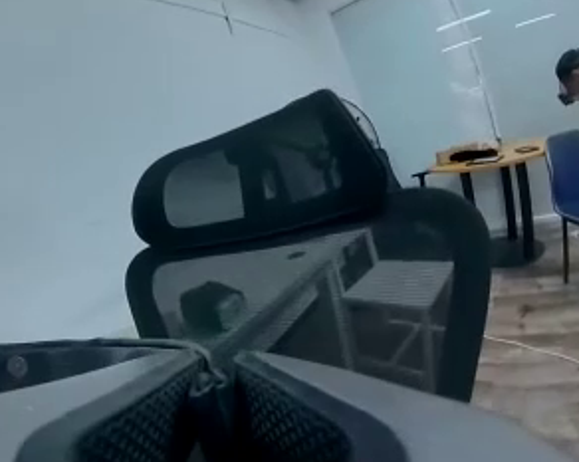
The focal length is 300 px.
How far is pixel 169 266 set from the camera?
463mm

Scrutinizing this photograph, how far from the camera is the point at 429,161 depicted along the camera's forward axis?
274.6 cm

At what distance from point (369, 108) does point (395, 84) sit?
331 millimetres

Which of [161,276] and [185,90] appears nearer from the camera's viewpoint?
[161,276]

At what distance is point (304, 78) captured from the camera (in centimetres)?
247.3

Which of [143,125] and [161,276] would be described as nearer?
[161,276]

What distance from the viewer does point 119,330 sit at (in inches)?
38.79

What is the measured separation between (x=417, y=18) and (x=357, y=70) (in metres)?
0.726

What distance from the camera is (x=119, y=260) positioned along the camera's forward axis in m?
1.026

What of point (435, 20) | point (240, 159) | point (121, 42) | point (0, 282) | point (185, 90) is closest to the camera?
point (240, 159)

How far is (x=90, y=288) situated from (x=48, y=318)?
0.183m

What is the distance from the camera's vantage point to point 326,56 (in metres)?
2.782

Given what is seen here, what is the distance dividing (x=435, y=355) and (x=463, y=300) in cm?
6.9

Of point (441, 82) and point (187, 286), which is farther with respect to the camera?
point (441, 82)

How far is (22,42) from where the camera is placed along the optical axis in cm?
73.2

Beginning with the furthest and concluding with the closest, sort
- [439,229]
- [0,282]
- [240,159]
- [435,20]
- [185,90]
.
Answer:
[435,20] → [185,90] → [0,282] → [240,159] → [439,229]

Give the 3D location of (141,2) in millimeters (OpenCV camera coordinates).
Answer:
(-724, -1219, 1197)

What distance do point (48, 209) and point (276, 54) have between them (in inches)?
80.70

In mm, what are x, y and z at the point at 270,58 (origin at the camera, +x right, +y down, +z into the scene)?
(-100, -1318, 2098)

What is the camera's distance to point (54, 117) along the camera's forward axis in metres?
0.848

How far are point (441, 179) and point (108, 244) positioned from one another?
2711 mm

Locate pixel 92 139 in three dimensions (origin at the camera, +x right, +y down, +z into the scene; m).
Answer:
(-0.761, -0.360, 0.971)

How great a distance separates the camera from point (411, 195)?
1.132 feet
